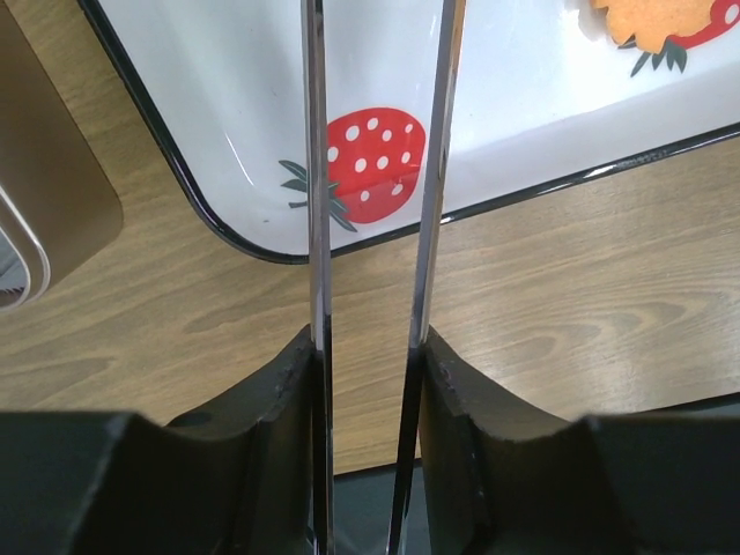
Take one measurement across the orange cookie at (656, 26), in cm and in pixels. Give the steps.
Real size: about 3.2 cm
Edge pixels: (608, 26), (705, 26)
Size in pixels = 705 - 608 = 97 px
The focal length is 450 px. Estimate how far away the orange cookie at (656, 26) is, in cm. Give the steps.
Distance = focal length * real size / size in pixels = 450 * 3.2 / 97 = 14.8 cm
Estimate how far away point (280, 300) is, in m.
0.231
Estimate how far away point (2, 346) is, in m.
0.252
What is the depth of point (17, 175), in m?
0.158
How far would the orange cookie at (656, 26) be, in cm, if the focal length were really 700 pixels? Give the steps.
Distance = focal length * real size / size in pixels = 700 * 3.2 / 97 = 23.1 cm
